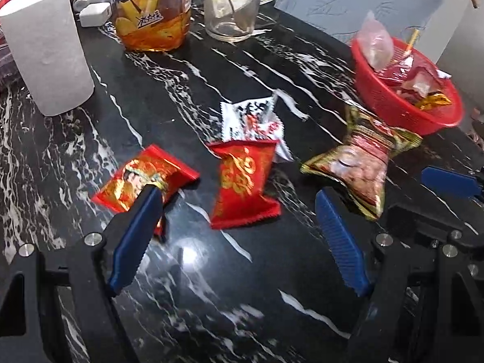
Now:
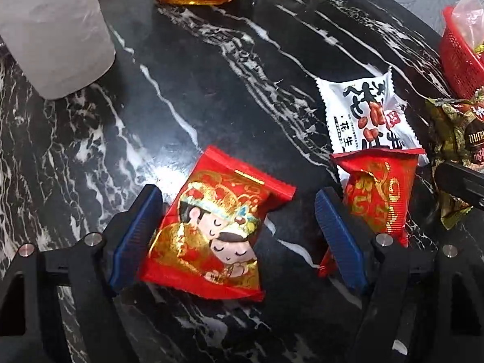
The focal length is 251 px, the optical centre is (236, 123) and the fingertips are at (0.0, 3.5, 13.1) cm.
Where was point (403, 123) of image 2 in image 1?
[279, 128]
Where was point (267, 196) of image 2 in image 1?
[174, 171]
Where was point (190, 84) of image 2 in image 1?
[142, 107]
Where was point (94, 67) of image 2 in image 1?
[80, 95]
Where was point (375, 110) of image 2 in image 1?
[249, 119]
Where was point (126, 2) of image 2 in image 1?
[104, 47]
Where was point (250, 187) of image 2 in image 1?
[166, 165]
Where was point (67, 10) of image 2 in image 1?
[63, 56]
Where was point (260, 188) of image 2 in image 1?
[172, 167]
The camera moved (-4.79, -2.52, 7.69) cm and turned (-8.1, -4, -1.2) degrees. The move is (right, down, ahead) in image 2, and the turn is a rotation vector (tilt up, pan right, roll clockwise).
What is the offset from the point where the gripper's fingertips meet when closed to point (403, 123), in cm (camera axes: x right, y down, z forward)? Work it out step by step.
Match in image 1: (279, 128)
Lens distortion: too large to triangulate
Estimated depth ≈ 12.4 cm
Right of the camera ≈ 9.8 cm
Down from the camera ≈ 0.0 cm
From the fingertips = (right, down, depth) − fingertips = (9.8, 0.0, 12.4) − (0.0, 3.5, 13.1) = (9.8, -3.5, -0.7) cm
Would the fingertips close on that exact spot? no
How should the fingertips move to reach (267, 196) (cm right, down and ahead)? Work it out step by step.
Match in image 1: (174, 171)
Lens distortion: small
Corrected for the turn = (174, 171) rotated by (8.1, 4, 1.2) degrees = (193, 133)
Parallax in x = 193 − 267 = -74 px
Pixels from centre = 193 − 236 = -43 px
Depth = (focal length × move right − pixels from centre × move ahead) ÷ parallax = (251 × (-4.79) − (-43) × 7.69) ÷ (-74) = (-1202.29 − (-330.67)) ÷ (-74) = -871.62 ÷ (-74) = 11.8 cm
Right of the camera = (x − centre x) × depth ÷ focal length = (267 − 236) × 11.8 ÷ 251 = 1.5 cm
Down from the camera = (y − centre y) × depth ÷ focal length = (196 − 123) × 11.8 ÷ 251 = 3.4 cm
From the fingertips = (right, down, depth) − fingertips = (1.5, 3.4, 11.8) − (0.0, 3.5, 13.1) = (1.5, -0.1, -1.3) cm
Would the fingertips close on that exact spot? yes
